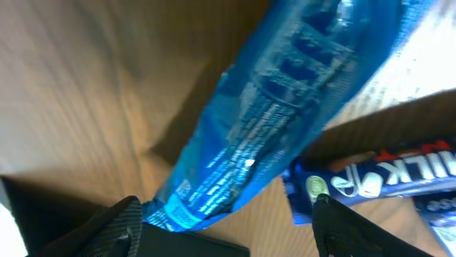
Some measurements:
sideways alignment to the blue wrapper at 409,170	Right by 75 mm
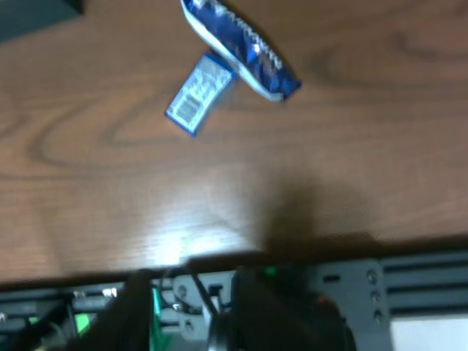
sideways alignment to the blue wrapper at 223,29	Right by 30 mm
